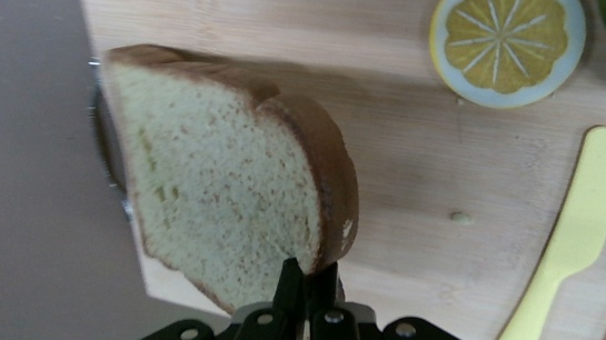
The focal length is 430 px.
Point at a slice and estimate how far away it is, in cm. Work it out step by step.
Pixel: (508, 26)
Endpoints: (430, 35), (584, 35)
Size in pixels = 584 - 430 = 154 px
True size ≈ 5.8 cm
Distance from the camera = focal length · true size / size in pixels = 430 · 5.8 / 154 = 16.2 cm
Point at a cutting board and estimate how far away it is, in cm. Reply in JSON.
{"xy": [464, 181], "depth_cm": 20.6}
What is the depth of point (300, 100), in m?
0.156
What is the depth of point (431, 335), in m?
0.107
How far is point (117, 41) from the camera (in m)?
0.224
